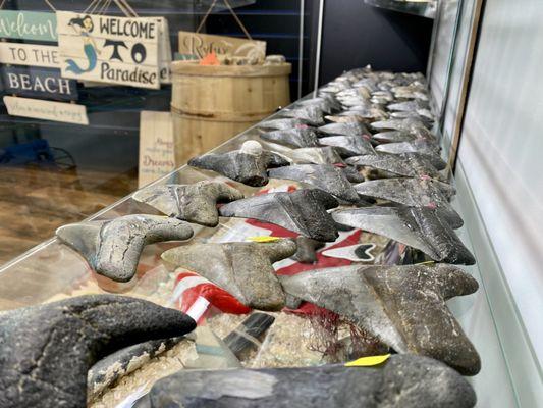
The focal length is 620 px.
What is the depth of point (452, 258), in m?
0.403
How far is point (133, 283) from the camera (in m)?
0.399
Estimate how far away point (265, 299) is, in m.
0.374
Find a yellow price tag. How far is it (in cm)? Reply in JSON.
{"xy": [368, 361], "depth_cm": 32.2}
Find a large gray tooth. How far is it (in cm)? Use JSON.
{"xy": [397, 307], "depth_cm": 35.1}
